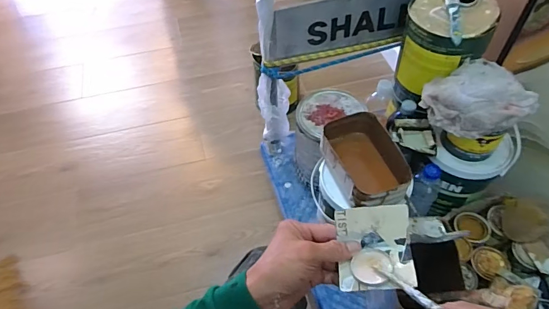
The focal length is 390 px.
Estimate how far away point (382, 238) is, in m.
0.386
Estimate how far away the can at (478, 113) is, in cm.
72.4
